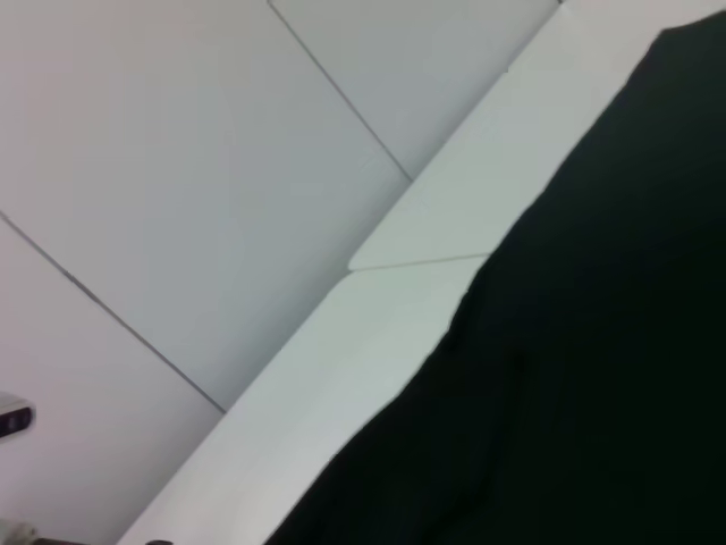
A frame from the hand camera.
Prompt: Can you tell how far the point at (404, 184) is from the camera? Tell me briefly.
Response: Roughly 0.954 metres from the viewpoint.

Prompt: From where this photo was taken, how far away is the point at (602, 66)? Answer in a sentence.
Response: The point at (602, 66) sits about 0.768 metres away.

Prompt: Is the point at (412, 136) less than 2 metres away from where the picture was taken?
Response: Yes.

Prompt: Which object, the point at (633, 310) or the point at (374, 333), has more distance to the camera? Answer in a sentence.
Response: The farther one is the point at (374, 333).

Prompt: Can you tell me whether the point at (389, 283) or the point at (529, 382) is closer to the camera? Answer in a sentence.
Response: The point at (529, 382) sits closer.

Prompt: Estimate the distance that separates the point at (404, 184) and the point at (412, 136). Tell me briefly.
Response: Looks like 0.067 metres.

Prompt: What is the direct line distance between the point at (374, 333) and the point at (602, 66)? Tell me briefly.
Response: Around 0.398 metres.

